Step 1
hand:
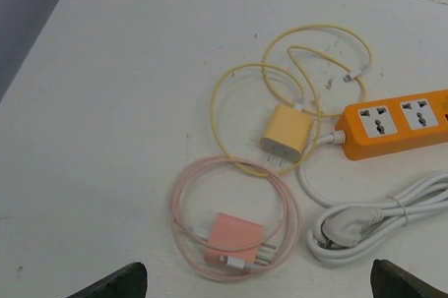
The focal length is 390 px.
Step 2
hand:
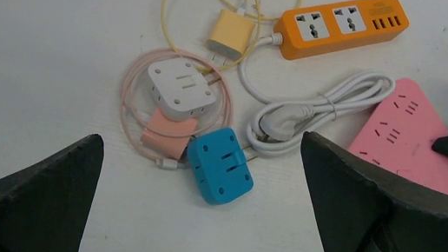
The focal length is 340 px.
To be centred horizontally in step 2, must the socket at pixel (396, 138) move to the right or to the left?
left
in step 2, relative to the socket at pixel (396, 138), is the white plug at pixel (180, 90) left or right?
left
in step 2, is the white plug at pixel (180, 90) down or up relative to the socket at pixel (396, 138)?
up
